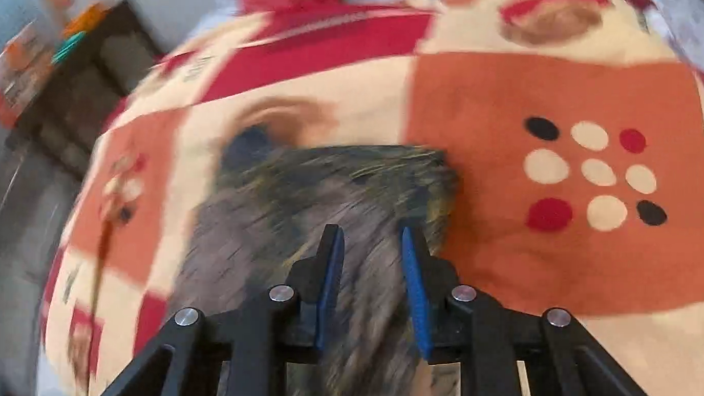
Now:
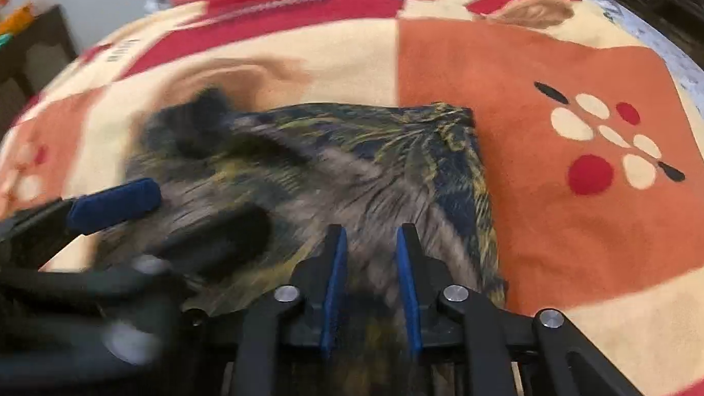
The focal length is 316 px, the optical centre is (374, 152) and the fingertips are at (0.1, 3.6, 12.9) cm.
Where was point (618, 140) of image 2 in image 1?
[602, 177]
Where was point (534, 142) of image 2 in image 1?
[505, 182]
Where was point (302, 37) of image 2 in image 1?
[336, 78]
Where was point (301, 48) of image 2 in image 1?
[334, 90]
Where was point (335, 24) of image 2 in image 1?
[363, 64]
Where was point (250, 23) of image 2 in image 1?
[300, 51]
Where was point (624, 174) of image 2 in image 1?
[586, 217]
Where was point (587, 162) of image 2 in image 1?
[547, 206]
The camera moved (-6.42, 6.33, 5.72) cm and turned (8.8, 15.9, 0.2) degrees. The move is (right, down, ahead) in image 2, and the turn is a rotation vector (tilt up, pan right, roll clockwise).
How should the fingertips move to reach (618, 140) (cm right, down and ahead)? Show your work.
In image 1: (602, 177)
Lens distortion: too large to triangulate
Estimated depth: about 19.0 cm
Right of the camera: about 18.9 cm
Down from the camera: about -0.9 cm
Offset = (right, down, depth) - fingertips = (18.9, -0.9, 19.0) - (0.1, 3.6, 12.9) = (18.8, -4.5, 6.1) cm
Between the fingers? no
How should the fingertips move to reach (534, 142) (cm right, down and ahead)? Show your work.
In image 1: (505, 182)
Lens distortion: significant, but it mostly cancels in the depth
With the camera's turn undone = (505, 182) rotated by (-8.8, -15.9, -0.2) degrees = (413, 228)
Shift in x = 413 - 534 = -121 px
Pixels from centre = 413 - 374 = 39 px
Depth = (focal length * move right - pixels from centre * move ahead) / shift = (316 * (-6.42) - 39 * 5.72) / (-121) = (-2028.72 - 223.08) / (-121) = -2251.8 / (-121) = 18.6 cm
Right of the camera: about 10.4 cm
Down from the camera: about -0.6 cm
Offset = (right, down, depth) - fingertips = (10.4, -0.6, 18.6) - (0.1, 3.6, 12.9) = (10.3, -4.2, 5.7) cm
Between the fingers? no
